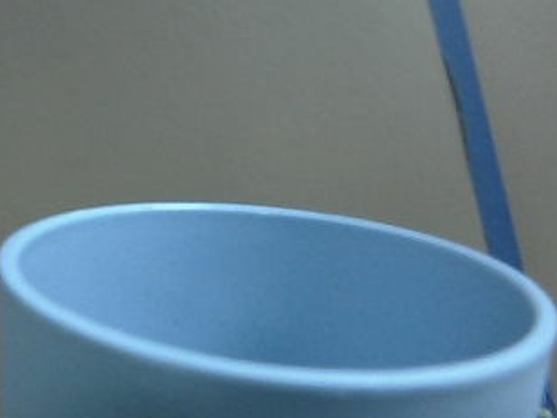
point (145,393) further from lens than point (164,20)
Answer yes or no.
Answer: no
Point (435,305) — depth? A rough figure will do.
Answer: 183 mm
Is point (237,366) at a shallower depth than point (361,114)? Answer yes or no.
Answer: yes
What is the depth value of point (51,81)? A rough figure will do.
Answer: 202 mm
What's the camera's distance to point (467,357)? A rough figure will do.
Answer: 195 mm
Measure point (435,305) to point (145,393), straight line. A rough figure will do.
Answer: 99 mm
